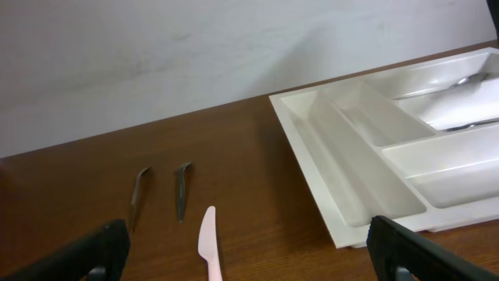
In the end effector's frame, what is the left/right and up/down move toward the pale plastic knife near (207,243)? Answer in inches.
2.0 inches left and 6.4 inches down

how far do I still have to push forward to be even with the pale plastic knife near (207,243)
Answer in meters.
0.139 meters

